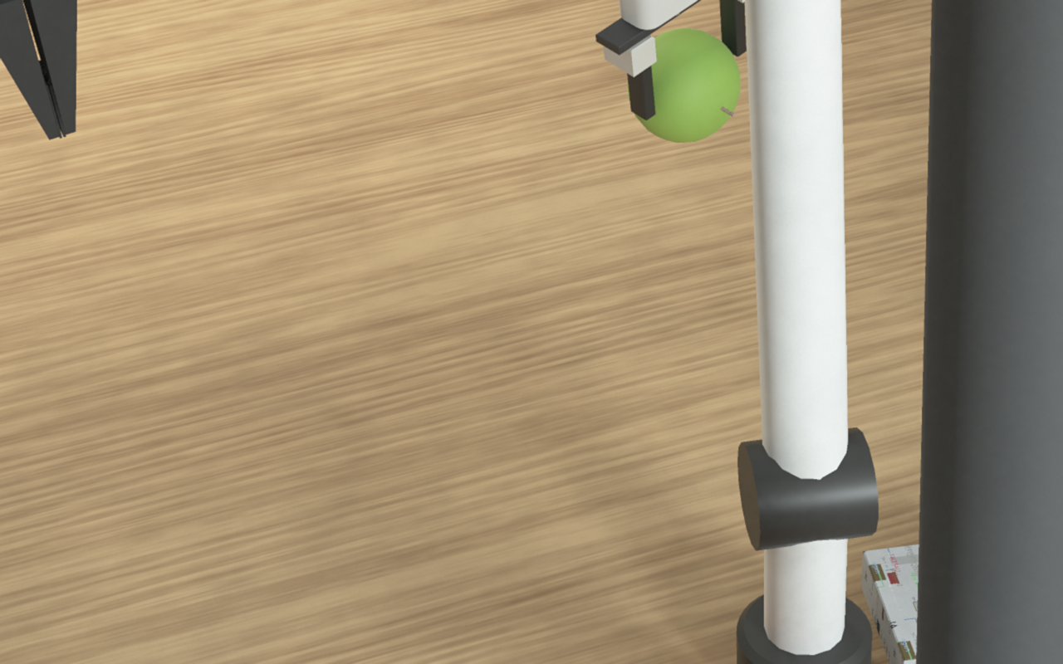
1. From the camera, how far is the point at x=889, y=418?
47.1 in.
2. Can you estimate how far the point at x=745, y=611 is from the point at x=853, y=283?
14.8 in.
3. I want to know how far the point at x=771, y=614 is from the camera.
38.7 in.
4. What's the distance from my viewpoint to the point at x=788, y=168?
33.4 in.
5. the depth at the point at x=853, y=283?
52.1 in.
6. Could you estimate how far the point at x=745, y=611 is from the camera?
40.0 in.
